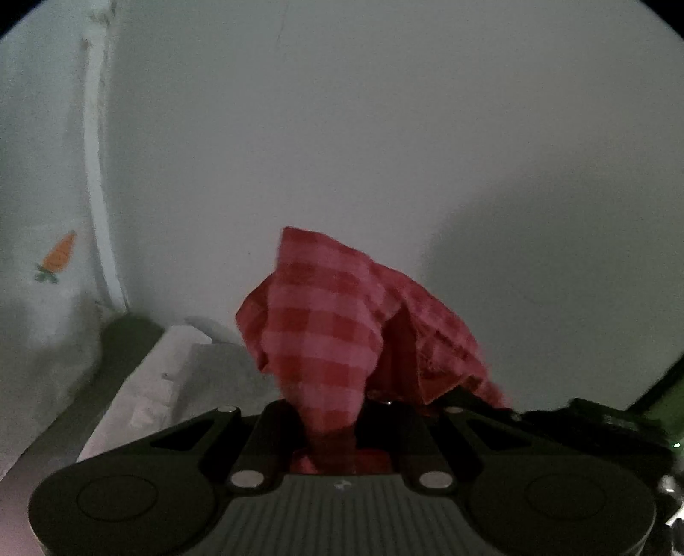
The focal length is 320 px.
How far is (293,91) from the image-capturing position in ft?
0.63

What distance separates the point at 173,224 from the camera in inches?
11.77

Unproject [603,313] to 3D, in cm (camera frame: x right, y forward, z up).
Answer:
(22.4, 20.5, -0.5)

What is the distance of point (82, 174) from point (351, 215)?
33.0 cm

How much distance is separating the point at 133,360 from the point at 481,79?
52.1cm

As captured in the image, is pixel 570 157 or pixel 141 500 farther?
pixel 570 157

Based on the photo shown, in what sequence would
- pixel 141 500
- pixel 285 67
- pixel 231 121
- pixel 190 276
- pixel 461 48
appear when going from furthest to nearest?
pixel 190 276
pixel 231 121
pixel 285 67
pixel 461 48
pixel 141 500

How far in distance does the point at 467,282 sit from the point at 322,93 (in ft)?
0.59

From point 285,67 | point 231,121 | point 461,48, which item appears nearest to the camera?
point 461,48

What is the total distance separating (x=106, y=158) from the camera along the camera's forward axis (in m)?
0.27

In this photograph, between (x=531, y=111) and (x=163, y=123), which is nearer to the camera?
(x=531, y=111)

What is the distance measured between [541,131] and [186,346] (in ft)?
1.36

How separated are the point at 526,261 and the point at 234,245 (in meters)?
0.26

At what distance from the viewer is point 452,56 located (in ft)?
0.48

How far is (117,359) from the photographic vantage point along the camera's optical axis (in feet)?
1.29

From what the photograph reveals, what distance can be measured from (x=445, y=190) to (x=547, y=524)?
207 mm

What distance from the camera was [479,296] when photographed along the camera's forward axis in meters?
0.24

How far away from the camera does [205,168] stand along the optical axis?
9.82 inches

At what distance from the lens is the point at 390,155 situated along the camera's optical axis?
201 millimetres

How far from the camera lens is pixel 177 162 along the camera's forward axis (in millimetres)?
254

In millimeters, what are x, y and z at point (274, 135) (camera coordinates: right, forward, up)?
(-52, 216, 133)

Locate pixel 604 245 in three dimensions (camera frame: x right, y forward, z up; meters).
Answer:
(0.199, 0.176, 0.047)

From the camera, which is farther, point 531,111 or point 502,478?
point 531,111
